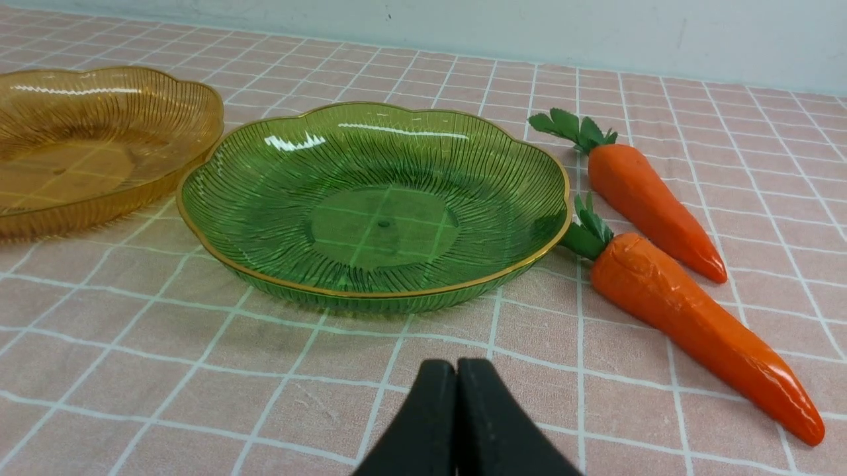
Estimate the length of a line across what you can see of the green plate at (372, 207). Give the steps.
Real span ≈ 23.5 cm
Opposite edges: (176, 194), (569, 222)
Span in pixels = √((569 − 176)² + (222 − 194)²) = 394 px
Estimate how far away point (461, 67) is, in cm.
70.3
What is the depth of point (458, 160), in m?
0.469
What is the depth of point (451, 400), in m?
0.097
